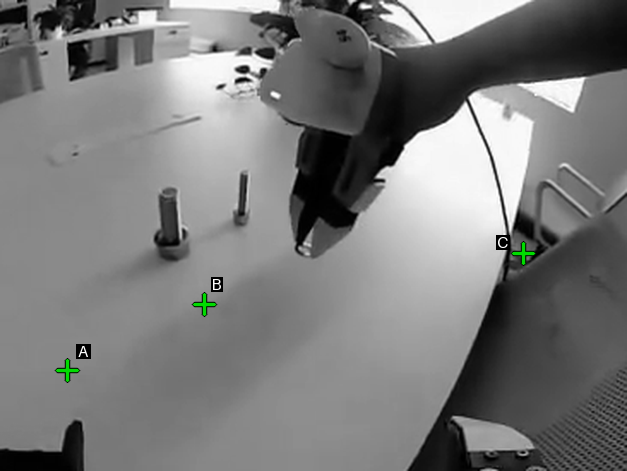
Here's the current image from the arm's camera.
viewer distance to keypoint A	8 inches.
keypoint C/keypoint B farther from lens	Keypoint C.
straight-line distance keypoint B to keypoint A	5 inches.
